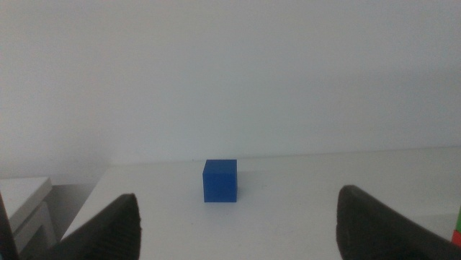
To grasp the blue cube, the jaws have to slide left.
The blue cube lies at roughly 50.1 centimeters from the camera.
